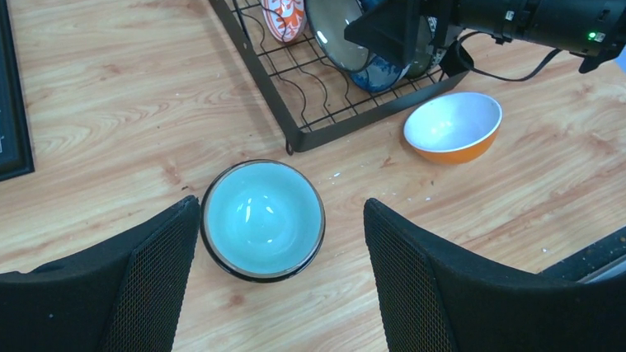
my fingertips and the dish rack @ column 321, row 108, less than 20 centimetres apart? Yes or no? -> No
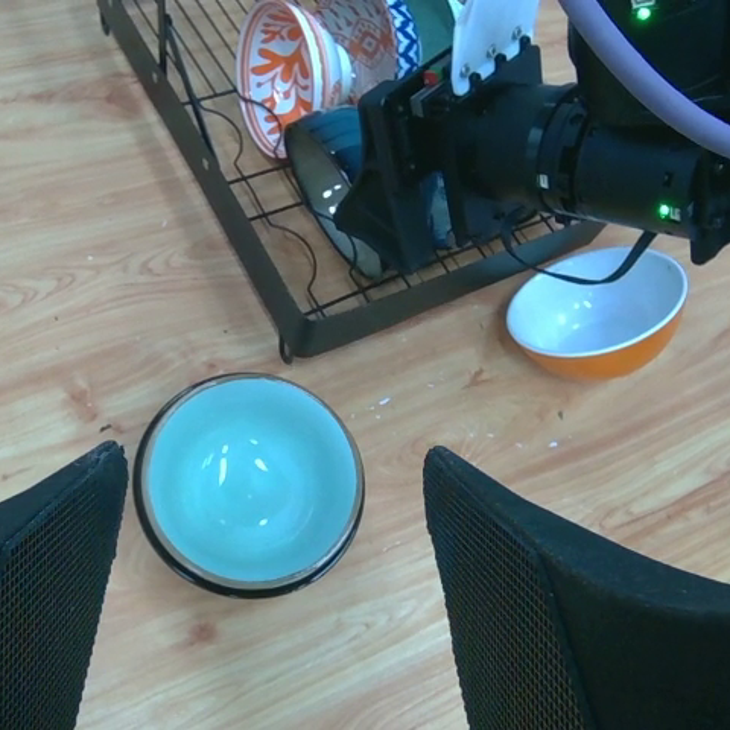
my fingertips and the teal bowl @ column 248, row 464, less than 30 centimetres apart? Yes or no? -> Yes
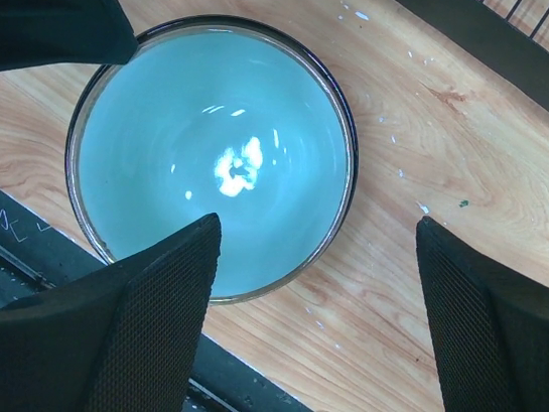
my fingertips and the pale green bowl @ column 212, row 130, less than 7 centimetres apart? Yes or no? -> No
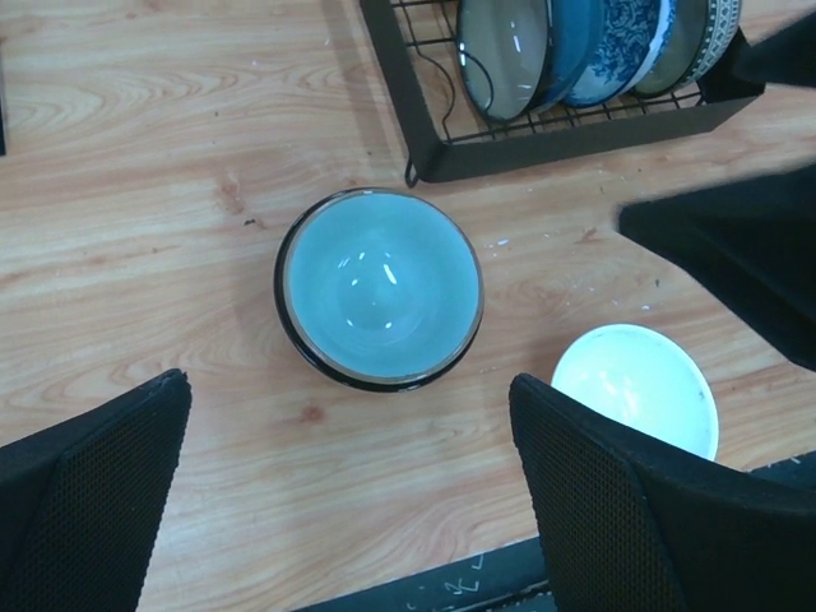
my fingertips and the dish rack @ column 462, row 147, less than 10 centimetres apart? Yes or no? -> No
